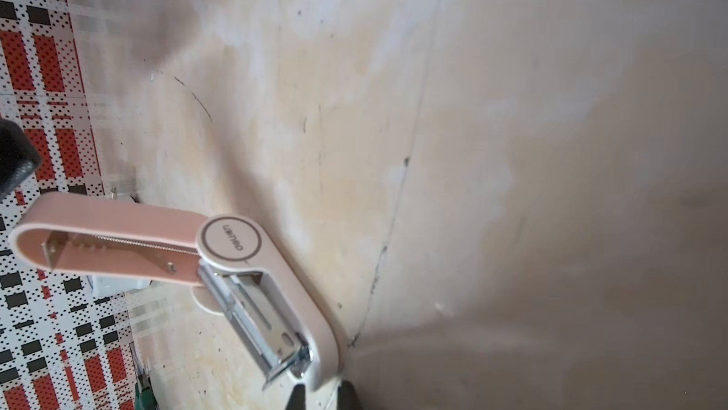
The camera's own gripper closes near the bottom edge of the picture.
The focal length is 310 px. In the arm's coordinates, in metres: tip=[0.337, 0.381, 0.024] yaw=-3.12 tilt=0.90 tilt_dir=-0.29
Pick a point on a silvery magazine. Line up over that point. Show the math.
Silvery magazine: at (253, 316)
Spot straight below the gripper: (340, 387)
Gap right in the image: about -0.018 m
Gap up in the image: about 0.023 m
Image right, in the arm's axes = (cos(yaw), sin(yaw)) = (cos(-3.12), sin(-3.12)) = (-1.000, -0.022)
Image up, in the arm's axes = (-sin(yaw), cos(yaw)) = (0.022, -1.000)
Move = gap right * image right + gap up * image up = -0.018 * (-1.000, -0.022) + 0.023 * (0.022, -1.000) = (0.019, -0.023) m
Goal = tip + move = (0.337, 0.381) + (0.019, -0.023) = (0.356, 0.358) m
Distance to move = sqrt(0.019^2 + (-0.023)^2) = 0.030 m
Already lined up (within 0.02 m)? 0.030 >= 0.02, so no
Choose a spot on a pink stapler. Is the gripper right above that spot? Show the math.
Pink stapler: at (229, 241)
Spot straight below the gripper: (340, 387)
Gap right in the image: about -0.036 m
Gap up in the image: about 0.043 m
Image right, in the arm's axes = (cos(yaw), sin(yaw)) = (cos(-3.12), sin(-3.12)) = (-1.000, -0.022)
Image up, in the arm's axes = (-sin(yaw), cos(yaw)) = (0.022, -1.000)
Move = gap right * image right + gap up * image up = -0.036 * (-1.000, -0.022) + 0.043 * (0.022, -1.000) = (0.037, -0.042) m
Goal = tip + move = (0.337, 0.381) + (0.037, -0.042) = (0.374, 0.339) m
Distance to move = sqrt(0.037^2 + (-0.042)^2) = 0.056 m
Lined up (within 0.02 m)? 0.056 >= 0.02, so no
